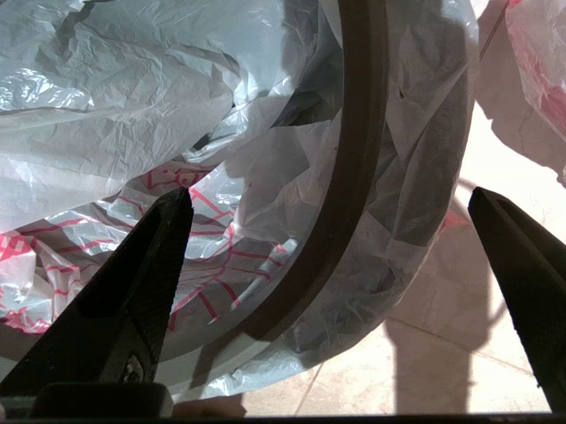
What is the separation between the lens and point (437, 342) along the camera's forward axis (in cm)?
45.5

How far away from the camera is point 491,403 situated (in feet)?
1.548

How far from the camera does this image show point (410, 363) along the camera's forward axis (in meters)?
0.475

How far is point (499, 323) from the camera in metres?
0.429

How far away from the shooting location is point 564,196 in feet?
1.195

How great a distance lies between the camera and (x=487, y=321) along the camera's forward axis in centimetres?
43.1

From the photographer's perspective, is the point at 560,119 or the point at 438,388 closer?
the point at 560,119

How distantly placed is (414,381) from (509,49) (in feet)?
1.317

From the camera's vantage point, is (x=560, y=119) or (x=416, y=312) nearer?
(x=560, y=119)

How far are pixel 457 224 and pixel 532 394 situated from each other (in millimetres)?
259

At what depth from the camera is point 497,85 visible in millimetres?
339

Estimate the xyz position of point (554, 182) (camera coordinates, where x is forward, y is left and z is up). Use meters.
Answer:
(0.361, -0.272, 0.029)

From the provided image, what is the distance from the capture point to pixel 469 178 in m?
0.382

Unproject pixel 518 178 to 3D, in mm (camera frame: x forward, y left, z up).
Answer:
(367, -238, 34)

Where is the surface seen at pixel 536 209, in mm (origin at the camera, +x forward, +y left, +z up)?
(376, -263, 3)

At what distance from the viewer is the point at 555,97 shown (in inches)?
7.74

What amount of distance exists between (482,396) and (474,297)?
0.153 meters

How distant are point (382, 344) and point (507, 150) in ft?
0.897

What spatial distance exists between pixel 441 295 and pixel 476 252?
6.5cm

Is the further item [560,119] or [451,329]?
[451,329]

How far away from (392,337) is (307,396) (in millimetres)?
159
